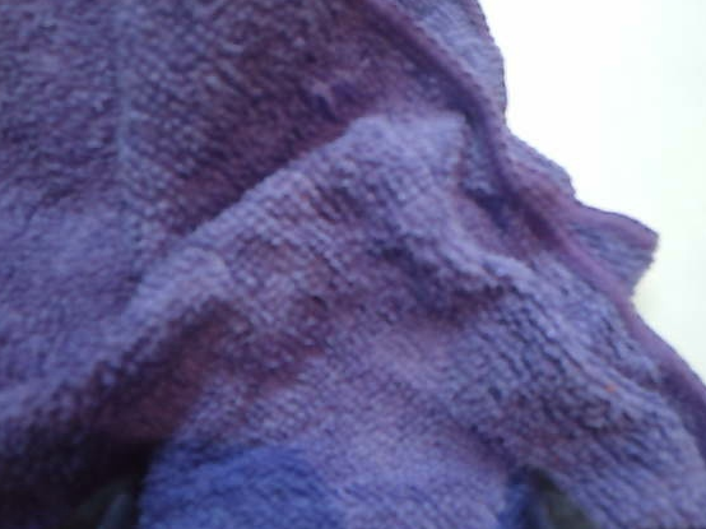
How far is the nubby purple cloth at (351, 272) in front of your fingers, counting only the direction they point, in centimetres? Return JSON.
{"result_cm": 2.6}
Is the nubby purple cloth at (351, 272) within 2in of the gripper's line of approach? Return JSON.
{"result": true}
